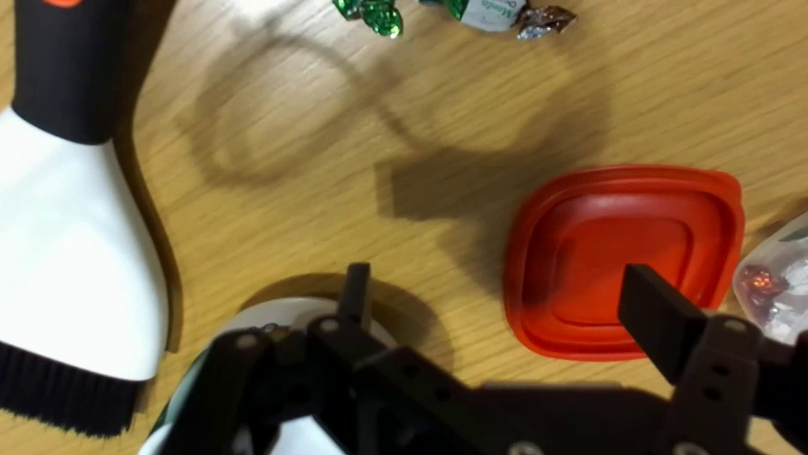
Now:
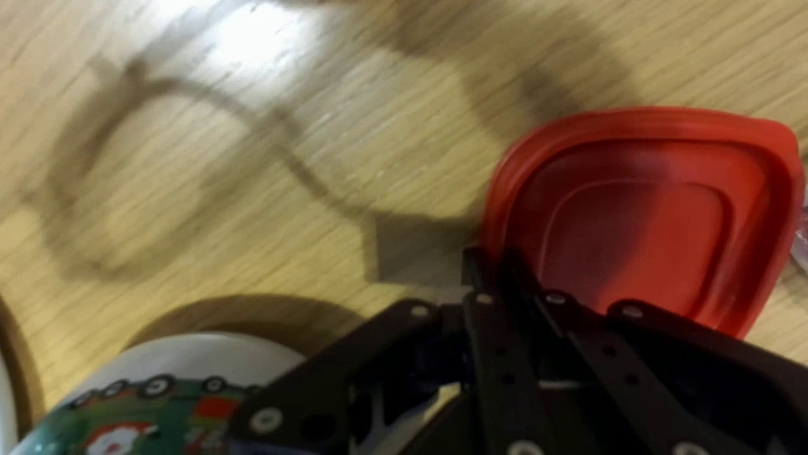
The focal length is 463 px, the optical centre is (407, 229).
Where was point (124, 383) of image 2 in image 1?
[275, 325]
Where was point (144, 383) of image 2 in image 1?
[287, 326]
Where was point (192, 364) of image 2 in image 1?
[313, 317]
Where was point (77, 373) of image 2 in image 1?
[210, 311]
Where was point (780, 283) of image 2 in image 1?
[725, 317]
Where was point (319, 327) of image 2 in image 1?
[386, 303]
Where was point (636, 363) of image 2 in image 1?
on the gripper
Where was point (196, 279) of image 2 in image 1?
[308, 258]
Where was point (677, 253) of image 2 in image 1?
hidden
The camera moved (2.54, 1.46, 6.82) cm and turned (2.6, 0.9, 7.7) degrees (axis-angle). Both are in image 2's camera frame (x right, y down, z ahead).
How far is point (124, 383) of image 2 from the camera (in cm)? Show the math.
Match in image 1: (275, 325)
Lens distortion: small
With the camera's turn undone = (275, 325) rotated by (-2.6, -0.9, -7.7) degrees = (281, 365)
Shift in x = 281 - 124 = 157 px
Pixels from centre = 281 - 407 = -126 px
Depth = (focal length * move right - pixels from centre * move ahead) / shift = (463 * 2.54 - (-126) * 6.82) / 157 = (1176.02 - (-859.32)) / 157 = 2035.34 / 157 = 13.0 cm
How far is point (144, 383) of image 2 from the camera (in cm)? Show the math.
Match in image 1: (287, 326)
Lens distortion: small
With the camera's turn undone = (287, 326) rotated by (-2.6, -0.9, -7.7) degrees = (294, 365)
Shift in x = 294 - 144 = 150 px
Pixels from centre = 294 - 407 = -113 px
Depth = (focal length * move right - pixels from centre * move ahead) / shift = (463 * 2.54 - (-113) * 6.82) / 150 = (1176.02 - (-770.66)) / 150 = 1946.68 / 150 = 13.0 cm
